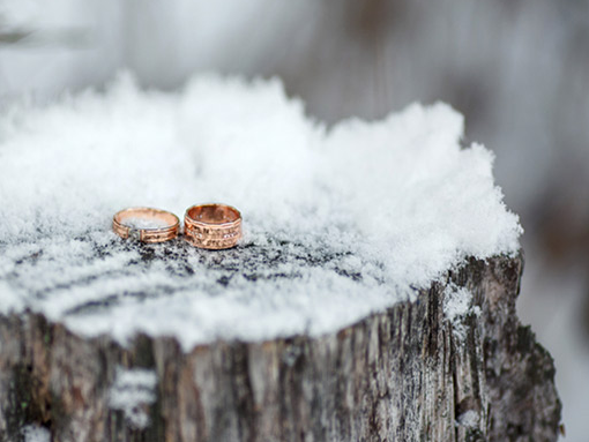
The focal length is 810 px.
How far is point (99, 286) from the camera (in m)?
0.219
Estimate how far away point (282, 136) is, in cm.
30.7
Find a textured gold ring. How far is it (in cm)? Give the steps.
Position in the image: (146, 224)
Opposite edges: (113, 222), (179, 226)
Size in pixels = sqrt((179 - 113)^2 + (226 - 222)^2) = 66 px
Real size ≈ 2.1 cm
Depth = focal length * real size / size in pixels = 810 * 2.1 / 66 = 25.8 cm
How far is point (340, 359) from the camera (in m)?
0.211
